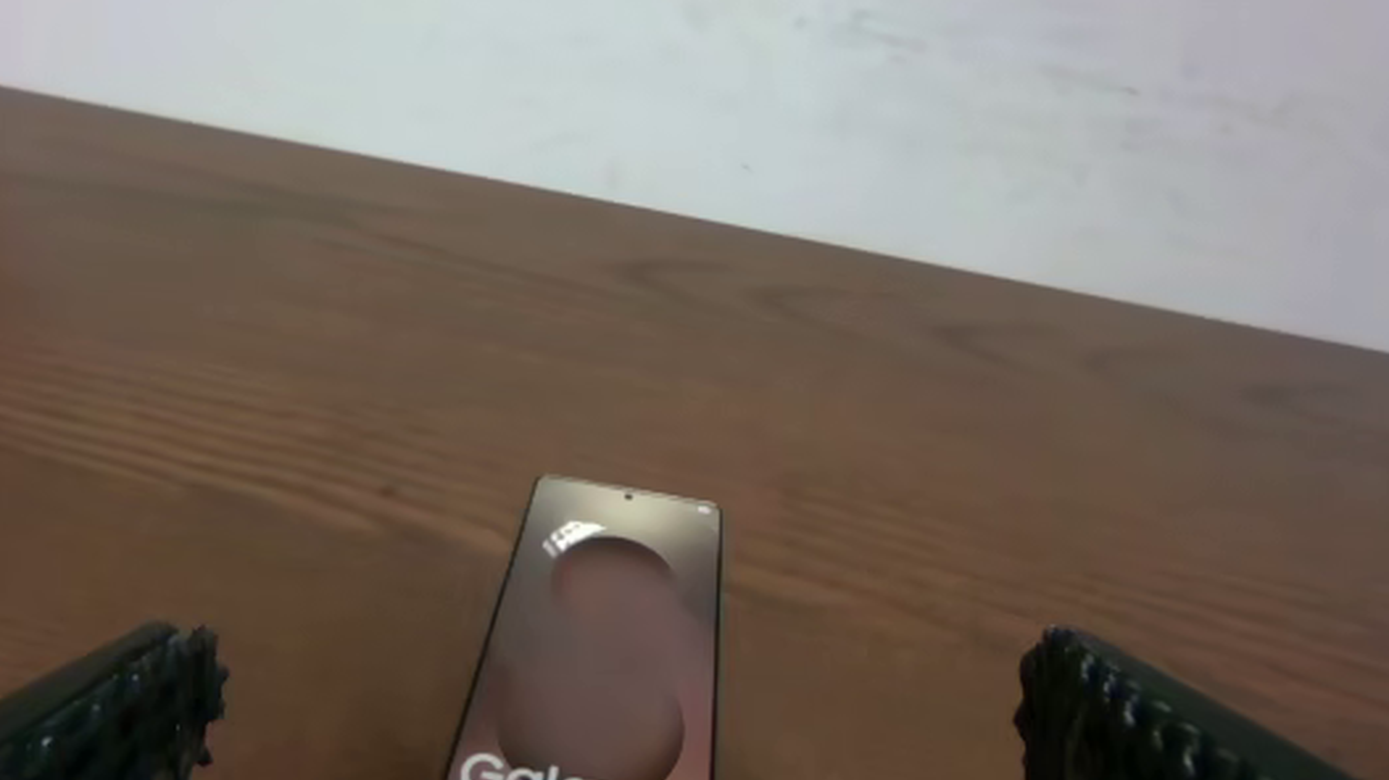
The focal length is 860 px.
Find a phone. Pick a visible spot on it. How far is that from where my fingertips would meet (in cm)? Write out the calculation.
Where the fingertips would meet: at (612, 675), depth: about 9.5 cm
Phone: at (581, 754), depth: about 24.7 cm
Ahead = object depth - fingertip depth = 24.7 - 9.5 = 15.2 cm
Right of the fingertips: about -1.1 cm
Down from the fingertips: about 7.7 cm
Straight-line distance = sqrt(ahead^2 + right^2 + down^2) = sqrt(15.2^2 + (-1.1)^2 + 7.7^2) = 17.1 cm
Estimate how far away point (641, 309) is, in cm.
48.9
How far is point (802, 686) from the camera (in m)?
0.291
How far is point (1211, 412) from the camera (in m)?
0.491
